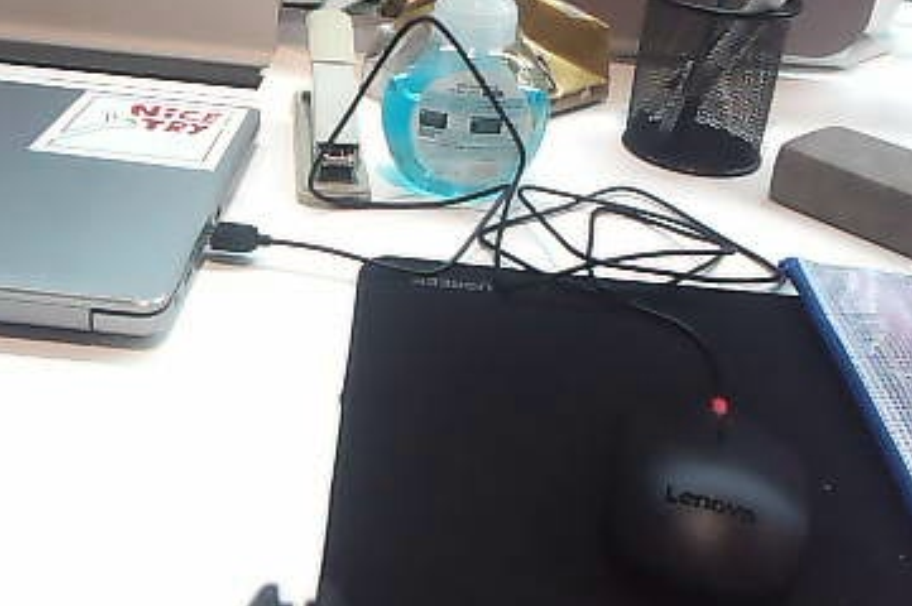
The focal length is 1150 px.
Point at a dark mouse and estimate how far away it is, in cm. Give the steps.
Location: (711, 506)
Edge pixels: (612, 495), (806, 508)
Apparent span = √((806 - 612)² + (508 - 495)²) = 194 px
True span ≈ 5.8 cm
Distance from the camera = focal length × true span / apparent span = 1150 × 5.8 / 194 = 34.4 cm
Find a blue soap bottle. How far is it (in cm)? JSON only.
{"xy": [448, 135], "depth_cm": 58.6}
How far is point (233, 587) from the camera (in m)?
0.337
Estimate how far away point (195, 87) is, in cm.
73.2
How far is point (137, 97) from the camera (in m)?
0.639
